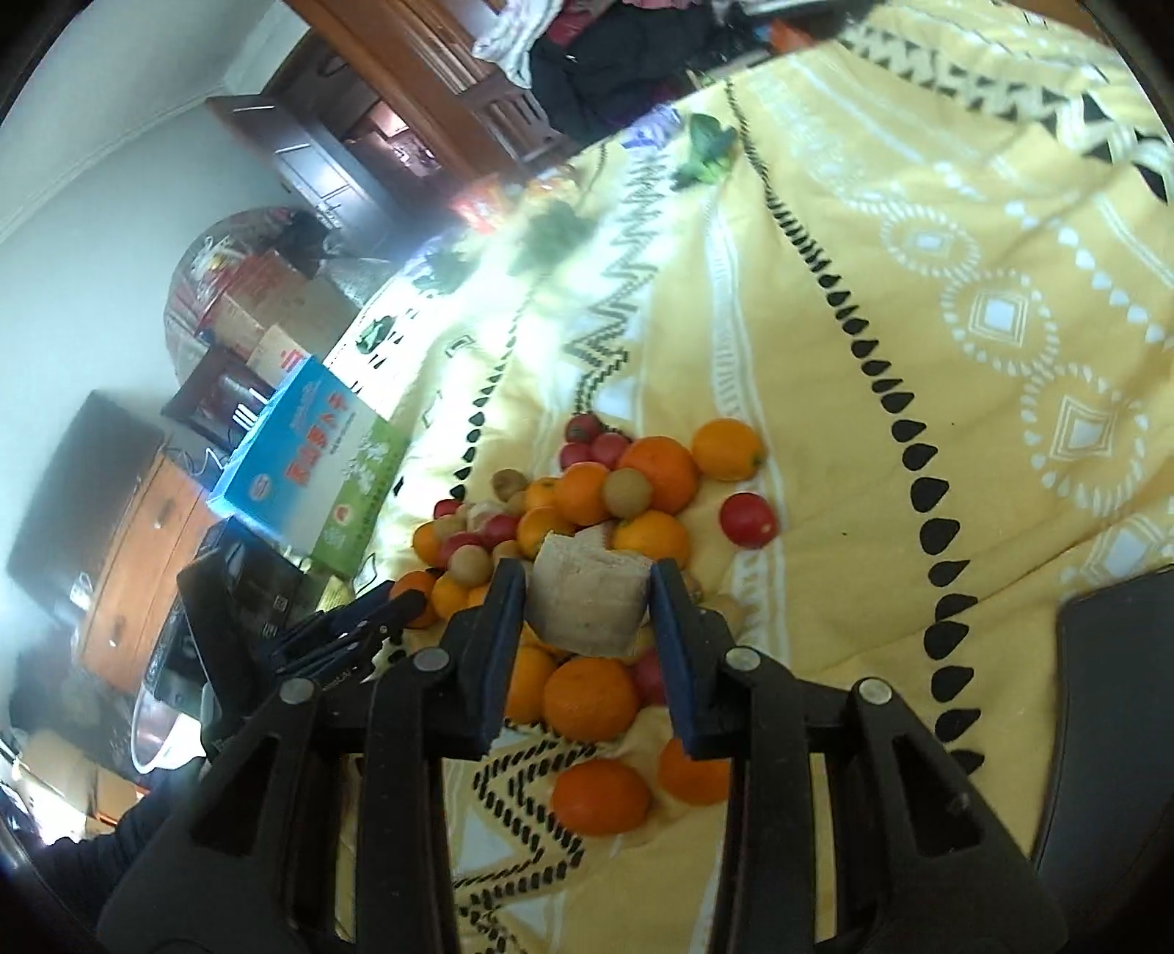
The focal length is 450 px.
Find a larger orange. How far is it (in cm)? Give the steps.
Pixel: (658, 459)
Opposite edges: (635, 441), (690, 500)
Apparent size = √((690 - 635)² + (500 - 441)²) = 81 px
Actual size ≈ 4.4 cm
Distance from the camera = focal length · actual size / apparent size = 450 · 4.4 / 81 = 24.4 cm
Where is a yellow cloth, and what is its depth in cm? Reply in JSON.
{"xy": [935, 316], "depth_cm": 18.9}
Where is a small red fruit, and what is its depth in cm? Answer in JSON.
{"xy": [748, 518], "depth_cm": 19.5}
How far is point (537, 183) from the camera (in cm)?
77.1
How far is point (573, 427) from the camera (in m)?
0.314
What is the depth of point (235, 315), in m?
1.388
